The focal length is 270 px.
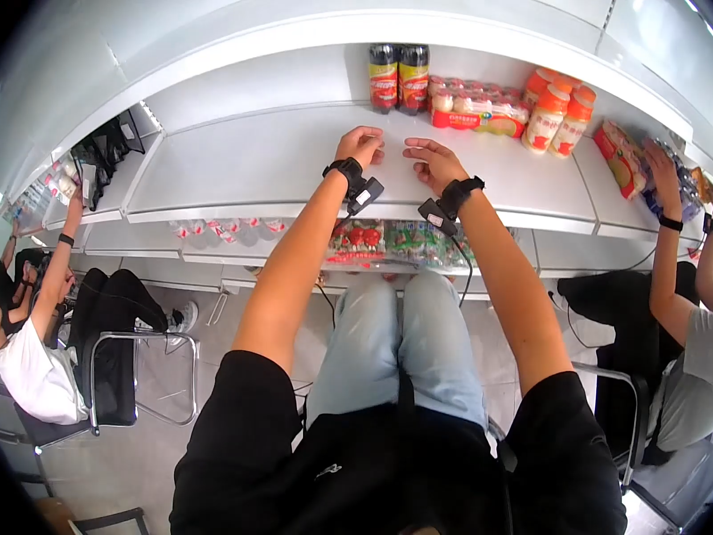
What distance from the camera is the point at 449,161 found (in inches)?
15.56

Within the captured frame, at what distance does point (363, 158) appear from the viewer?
434mm

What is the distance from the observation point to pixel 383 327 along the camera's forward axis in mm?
603

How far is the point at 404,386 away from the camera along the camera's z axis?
50.2 centimetres

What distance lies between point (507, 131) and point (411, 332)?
508 millimetres

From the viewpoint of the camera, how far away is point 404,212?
46.5 cm

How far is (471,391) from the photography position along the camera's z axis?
0.506 metres

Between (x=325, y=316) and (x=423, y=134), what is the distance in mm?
814

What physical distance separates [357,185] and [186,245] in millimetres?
716

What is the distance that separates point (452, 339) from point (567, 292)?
23.84 inches

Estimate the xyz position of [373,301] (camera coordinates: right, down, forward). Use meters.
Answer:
(0.039, 0.079, 0.629)

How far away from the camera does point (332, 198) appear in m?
0.393

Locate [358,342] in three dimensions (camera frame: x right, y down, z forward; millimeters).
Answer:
(3, 161, 570)

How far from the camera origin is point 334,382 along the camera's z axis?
0.525 m

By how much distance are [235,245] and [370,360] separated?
568 millimetres

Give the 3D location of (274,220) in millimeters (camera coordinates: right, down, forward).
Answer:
(-209, -116, 667)

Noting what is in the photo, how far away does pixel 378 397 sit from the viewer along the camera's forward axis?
1.565 ft

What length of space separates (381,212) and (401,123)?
0.267 m
